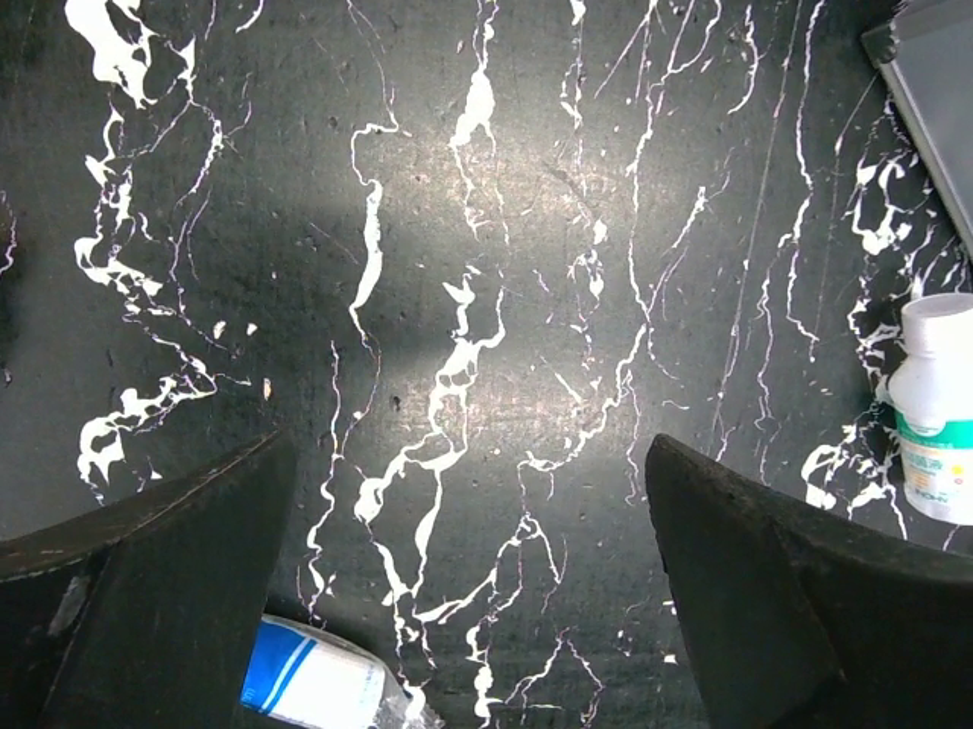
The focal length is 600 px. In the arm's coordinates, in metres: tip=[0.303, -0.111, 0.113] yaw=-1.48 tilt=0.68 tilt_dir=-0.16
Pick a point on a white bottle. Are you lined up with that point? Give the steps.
White bottle: at (931, 391)
Spot straight below the gripper: (425, 363)
Offset right in the picture ≈ 0.215 m
Offset up in the picture ≈ -0.014 m
Picture right, in the arm's axes = (cos(yaw), sin(yaw)) = (cos(-1.48), sin(-1.48)) = (0.091, -0.996)
Picture up, in the arm's axes = (-sin(yaw), cos(yaw)) = (0.996, 0.091)
Move = offset right × picture right + offset up × picture up = 0.215 × (0.091, -0.996) + (-0.014) × (0.996, 0.091) = (0.006, -0.215) m
Goal = tip + move = (0.303, -0.111) + (0.006, -0.215) = (0.309, -0.326) m
Distance to move = √(0.006² + (-0.215)²) = 0.215 m
Lined up (within 0.02 m)? 0.215 ≥ 0.02, so no
